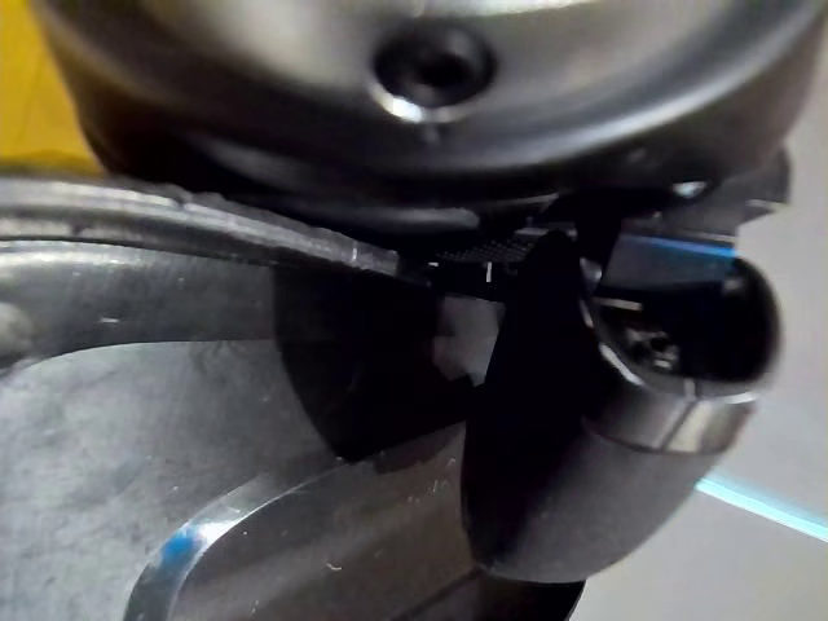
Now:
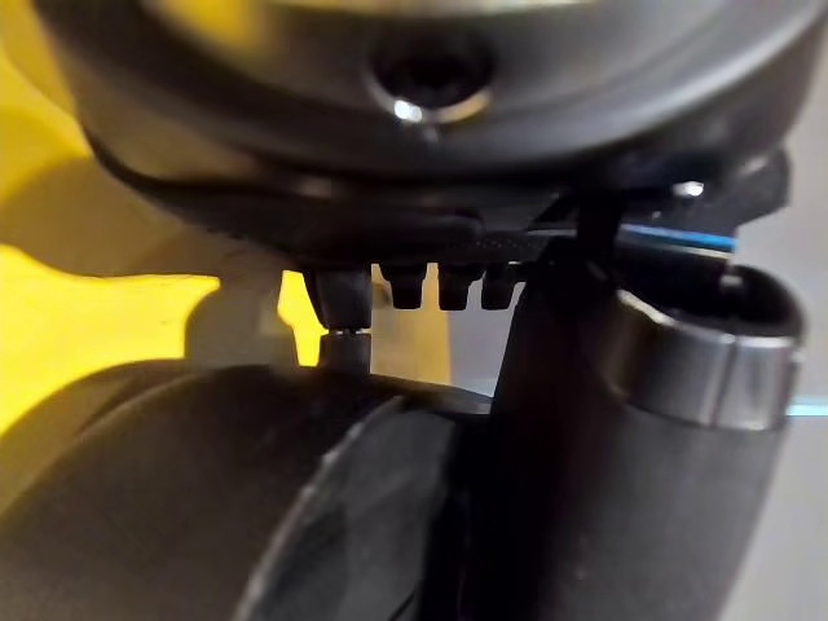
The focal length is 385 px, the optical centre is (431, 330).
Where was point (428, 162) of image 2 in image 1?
on the gripper
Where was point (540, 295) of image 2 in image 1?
on the gripper
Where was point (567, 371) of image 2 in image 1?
on the gripper
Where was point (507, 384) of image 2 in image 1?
on the gripper
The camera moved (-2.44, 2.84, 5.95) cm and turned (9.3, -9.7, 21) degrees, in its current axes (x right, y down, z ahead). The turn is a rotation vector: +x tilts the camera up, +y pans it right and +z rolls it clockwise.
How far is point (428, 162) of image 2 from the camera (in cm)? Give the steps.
Match in image 1: it moves with the camera, so can't triangulate
Estimated depth ≈ 4.8 cm
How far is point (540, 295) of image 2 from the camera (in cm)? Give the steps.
Match in image 1: it moves with the camera, so can't triangulate
Estimated depth ≈ 6.0 cm
